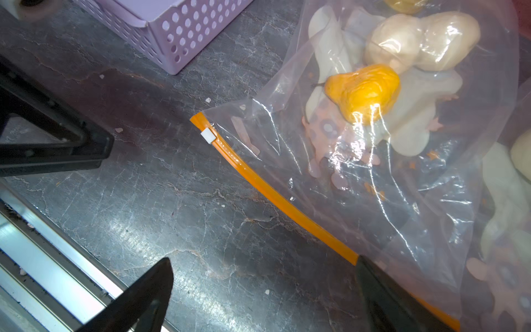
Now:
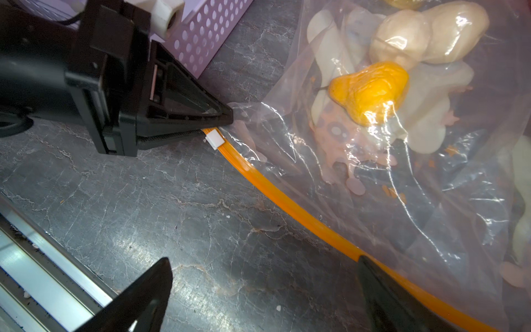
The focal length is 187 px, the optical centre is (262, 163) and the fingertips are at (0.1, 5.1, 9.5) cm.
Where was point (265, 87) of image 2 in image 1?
[264, 81]
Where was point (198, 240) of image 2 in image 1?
[194, 226]
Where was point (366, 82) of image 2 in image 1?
[359, 83]
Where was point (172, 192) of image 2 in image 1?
[170, 180]
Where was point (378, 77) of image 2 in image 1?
[370, 79]
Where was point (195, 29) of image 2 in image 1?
[188, 13]
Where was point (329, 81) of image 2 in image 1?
[326, 78]
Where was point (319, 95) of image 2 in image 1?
[315, 91]
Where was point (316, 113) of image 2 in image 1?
[310, 108]
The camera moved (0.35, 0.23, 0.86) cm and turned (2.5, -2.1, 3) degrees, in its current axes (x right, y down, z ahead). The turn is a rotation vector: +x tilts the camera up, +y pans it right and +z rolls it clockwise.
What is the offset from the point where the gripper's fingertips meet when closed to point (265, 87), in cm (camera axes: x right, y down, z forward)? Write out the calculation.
Match in image 1: (264, 81)
Lens distortion: small
With the camera's turn undone = (264, 81) rotated by (-2.5, 2.1, -3) degrees = (267, 90)
Shift in y = 90 - 87 = 3 px, too small to triangulate
Estimated depth ≈ 27.1 cm
Right of the camera ≈ 0.4 cm
Down from the camera ≈ -10.3 cm
Offset = (right, down, depth) - fingertips = (0.4, -10.3, 27.1) - (0.1, 5.1, 9.5) = (0.3, -15.4, 17.6) cm
Is that point where the fingertips would close? no
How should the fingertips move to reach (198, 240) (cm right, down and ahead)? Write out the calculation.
Match in image 1: (194, 226)
Lens distortion: small
With the camera's turn undone = (194, 226) rotated by (-2.5, 2.1, -3) degrees = (204, 238)
Shift in x = 204 - 198 = 6 px, too small to triangulate
Estimated depth ≈ 20.6 cm
Right of the camera ≈ -7.0 cm
Down from the camera ≈ 7.9 cm
Offset = (right, down, depth) - fingertips = (-7.0, 7.9, 20.6) - (0.1, 5.1, 9.5) = (-7.1, 2.8, 11.1) cm
Is that point where the fingertips would close? no
